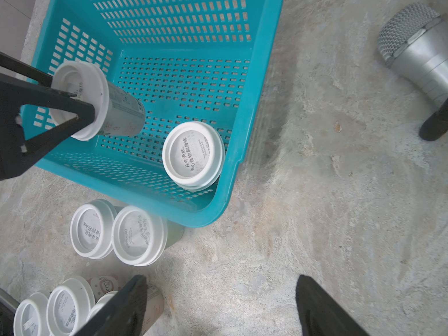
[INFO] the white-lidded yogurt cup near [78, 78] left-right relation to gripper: left
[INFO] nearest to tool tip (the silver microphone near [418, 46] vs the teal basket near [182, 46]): the silver microphone
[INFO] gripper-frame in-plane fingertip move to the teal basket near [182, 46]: 0.068 m left / 0.118 m up
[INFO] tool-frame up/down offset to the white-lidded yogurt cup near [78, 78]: 0.080 m up
